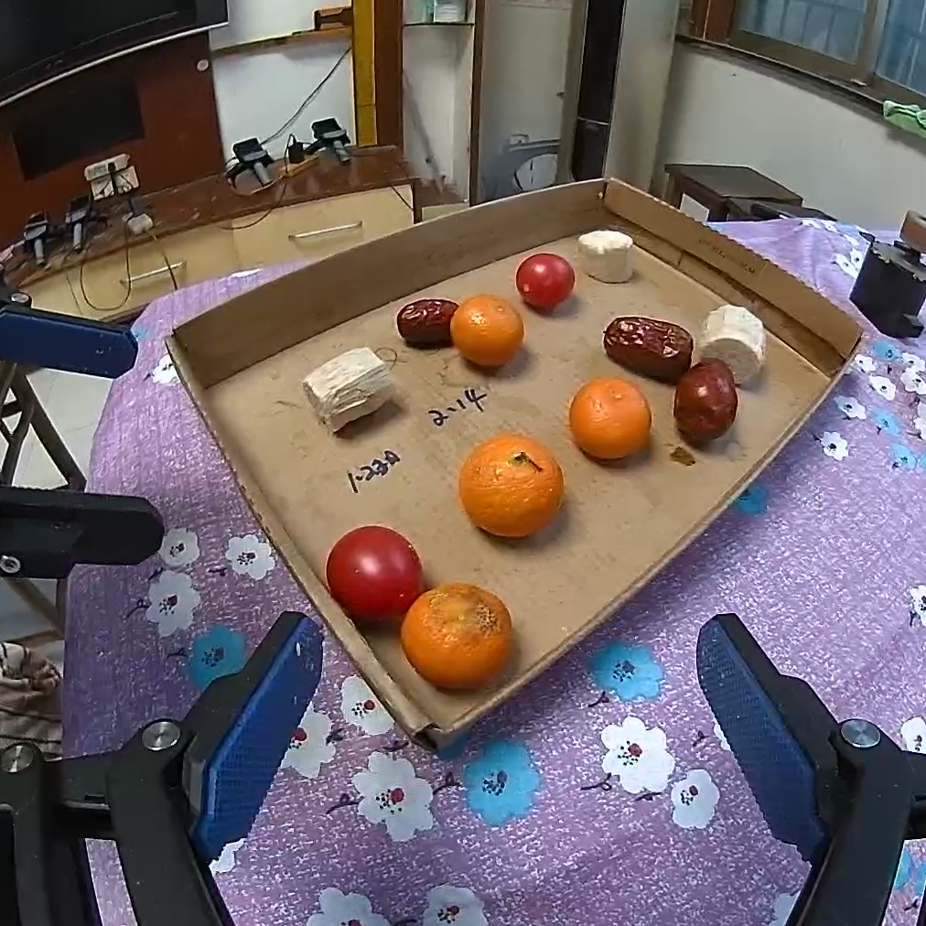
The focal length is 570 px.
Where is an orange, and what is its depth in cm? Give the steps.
Pixel: (456, 636)
Edge pixels: (411, 606), (506, 667)
Size in pixels = √((506 - 411)² + (667 - 606)²) = 113 px
Real size ≈ 3.2 cm
Depth = focal length · real size / size in pixels = 570 · 3.2 / 113 = 16.1 cm
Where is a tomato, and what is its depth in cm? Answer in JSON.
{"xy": [373, 572], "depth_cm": 16.1}
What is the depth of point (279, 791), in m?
0.138
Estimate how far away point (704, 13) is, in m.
1.402
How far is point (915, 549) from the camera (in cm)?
21.2
